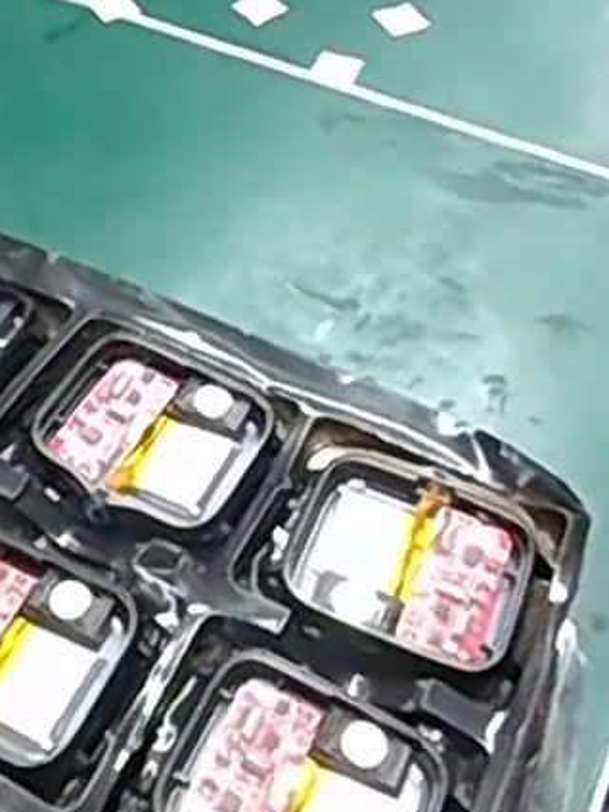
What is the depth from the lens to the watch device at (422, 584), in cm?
23.6
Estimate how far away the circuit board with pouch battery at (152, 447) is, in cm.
25.4
